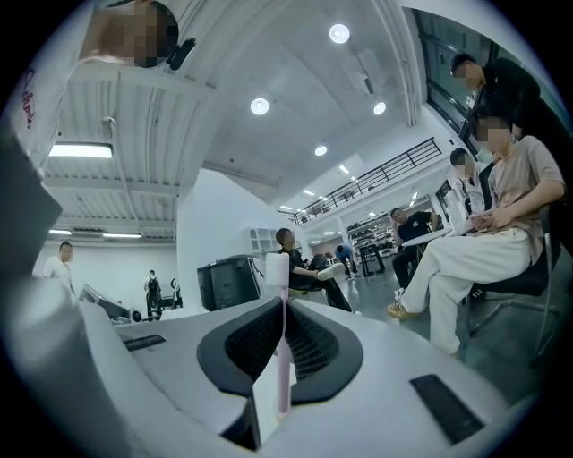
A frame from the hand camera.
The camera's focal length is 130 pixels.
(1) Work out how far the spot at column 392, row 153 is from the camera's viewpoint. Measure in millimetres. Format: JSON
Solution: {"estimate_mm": 4402}
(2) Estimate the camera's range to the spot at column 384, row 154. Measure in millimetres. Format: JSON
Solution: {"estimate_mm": 4659}
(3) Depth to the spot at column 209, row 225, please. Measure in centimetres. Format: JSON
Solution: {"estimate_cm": 264.4}
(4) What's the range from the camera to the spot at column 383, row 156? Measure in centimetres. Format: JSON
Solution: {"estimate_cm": 470.4}
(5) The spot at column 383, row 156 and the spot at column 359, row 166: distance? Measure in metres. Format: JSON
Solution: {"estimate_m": 1.220}
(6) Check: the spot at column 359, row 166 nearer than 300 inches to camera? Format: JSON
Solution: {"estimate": true}
